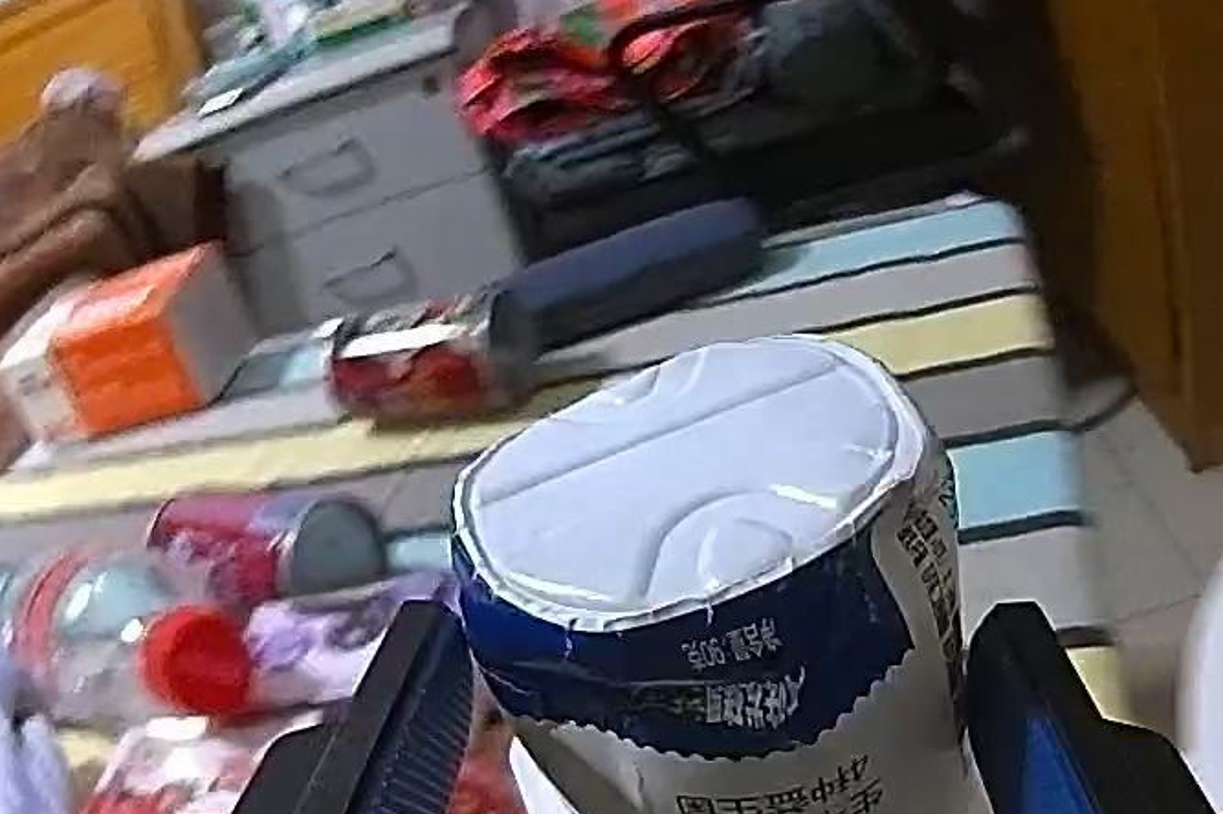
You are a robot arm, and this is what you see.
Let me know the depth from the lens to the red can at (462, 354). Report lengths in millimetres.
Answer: 455 mm
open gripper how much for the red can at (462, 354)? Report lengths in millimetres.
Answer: 48 mm
